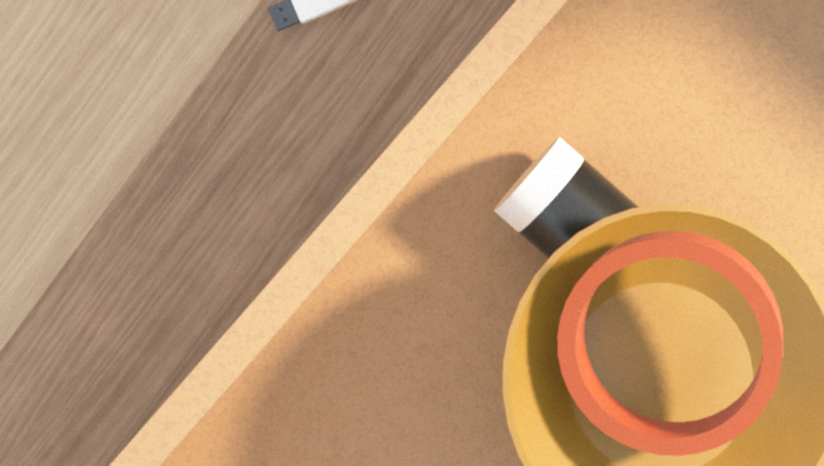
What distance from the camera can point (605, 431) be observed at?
555 mm

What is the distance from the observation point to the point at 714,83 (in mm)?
636

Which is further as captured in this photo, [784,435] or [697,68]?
[697,68]

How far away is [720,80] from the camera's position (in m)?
0.64

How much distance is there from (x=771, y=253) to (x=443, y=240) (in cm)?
15.4

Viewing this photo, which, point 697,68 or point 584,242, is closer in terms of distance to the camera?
point 584,242

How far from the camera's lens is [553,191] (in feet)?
1.94

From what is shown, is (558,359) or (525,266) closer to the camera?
(558,359)

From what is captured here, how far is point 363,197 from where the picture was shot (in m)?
0.47

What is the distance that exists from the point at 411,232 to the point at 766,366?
186 mm

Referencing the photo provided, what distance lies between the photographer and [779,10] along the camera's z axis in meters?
0.64

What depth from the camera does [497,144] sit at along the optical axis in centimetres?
63.7

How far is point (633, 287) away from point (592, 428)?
6.5cm

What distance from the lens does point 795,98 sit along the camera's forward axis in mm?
636

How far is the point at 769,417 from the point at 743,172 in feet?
0.40

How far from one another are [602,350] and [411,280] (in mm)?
106

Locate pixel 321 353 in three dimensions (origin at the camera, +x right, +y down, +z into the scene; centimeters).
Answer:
(-4.4, 5.9, 64.1)

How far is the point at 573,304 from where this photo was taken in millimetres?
551

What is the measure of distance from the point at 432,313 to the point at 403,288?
1.8 cm

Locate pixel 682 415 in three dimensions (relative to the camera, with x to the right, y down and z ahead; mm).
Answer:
(120, 81, 586)

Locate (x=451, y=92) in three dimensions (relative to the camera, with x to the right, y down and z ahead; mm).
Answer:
(14, -50, 470)
